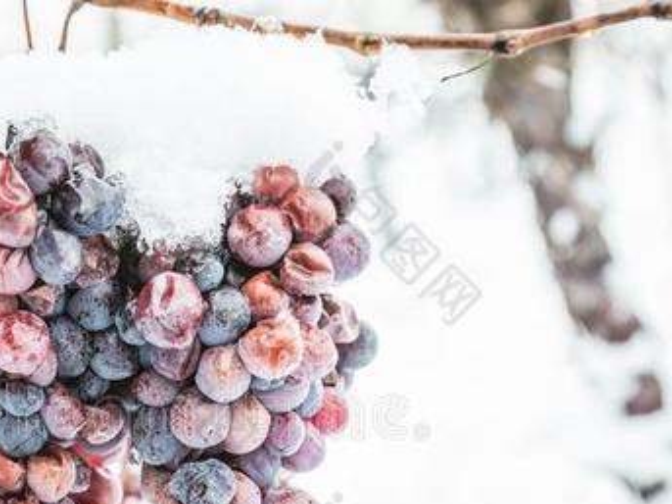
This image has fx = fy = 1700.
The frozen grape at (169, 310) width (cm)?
approx. 1.4 centimetres
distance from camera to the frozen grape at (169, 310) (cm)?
approx. 37.3 centimetres
